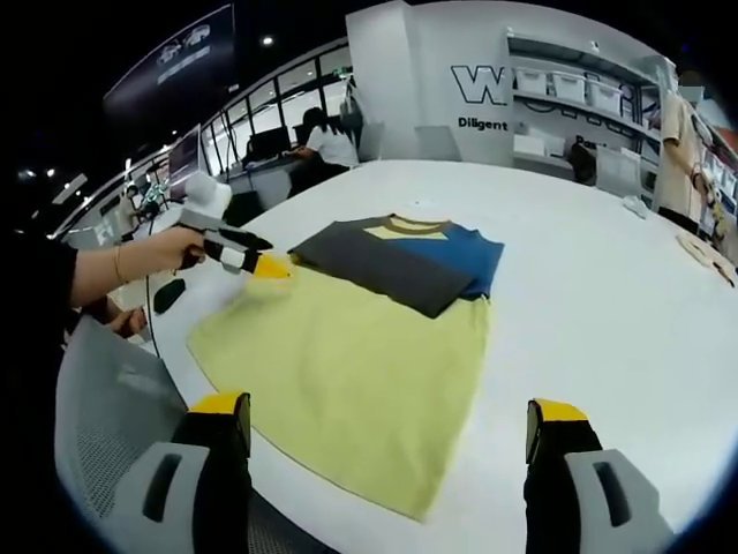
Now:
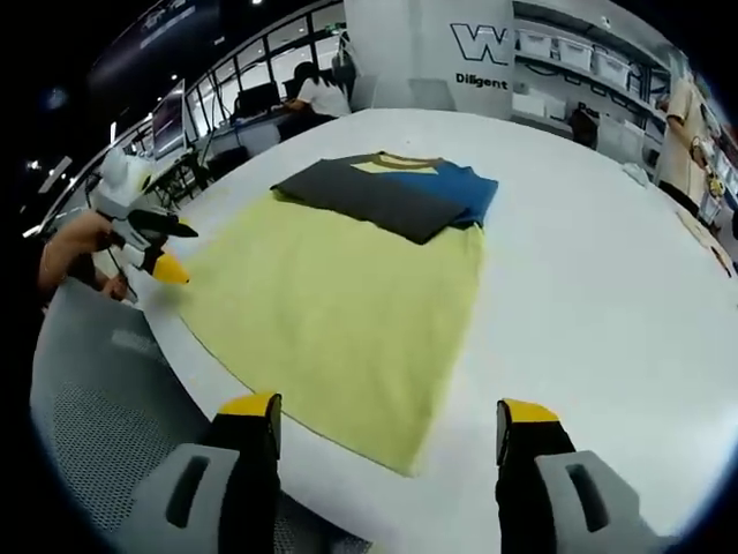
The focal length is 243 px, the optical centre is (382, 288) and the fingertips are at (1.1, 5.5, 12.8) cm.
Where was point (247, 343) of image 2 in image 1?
[271, 405]
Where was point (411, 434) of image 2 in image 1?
[424, 487]
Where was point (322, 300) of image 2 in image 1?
[341, 374]
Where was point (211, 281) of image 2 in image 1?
[234, 342]
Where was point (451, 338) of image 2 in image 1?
[460, 411]
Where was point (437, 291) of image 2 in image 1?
[447, 369]
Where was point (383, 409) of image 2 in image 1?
[399, 466]
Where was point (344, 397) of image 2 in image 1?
[364, 458]
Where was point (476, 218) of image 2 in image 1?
[483, 289]
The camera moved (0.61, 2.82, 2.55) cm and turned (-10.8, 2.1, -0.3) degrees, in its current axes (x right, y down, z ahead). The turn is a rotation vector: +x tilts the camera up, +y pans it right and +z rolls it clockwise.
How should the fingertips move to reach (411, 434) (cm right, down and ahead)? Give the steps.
Same point in image 1: (424, 487)
Lens distortion: too large to triangulate
Depth by eye ~ 13.3 cm
Right of the camera ~ 1.9 cm
Down from the camera ~ 9.2 cm
From the fingertips = (right, down, depth) - fingertips = (1.9, 9.2, 13.3) - (1.1, 5.5, 12.8) = (0.8, 3.7, 0.5) cm
Between the fingers? no
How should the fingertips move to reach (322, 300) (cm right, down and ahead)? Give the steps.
Same point in image 1: (341, 374)
Lens distortion: too large to triangulate
Depth by eye ~ 21.0 cm
Right of the camera = (x - centre x) * depth / focal length = (322 - 382) * 21.0 / 243 = -5.2 cm
Down from the camera = (y - centre y) * depth / focal length = (300 - 288) * 21.0 / 243 = 1.0 cm
From the fingertips = (right, down, depth) - fingertips = (-5.2, 1.0, 21.0) - (1.1, 5.5, 12.8) = (-6.3, -4.5, 8.2) cm
Between the fingers? no
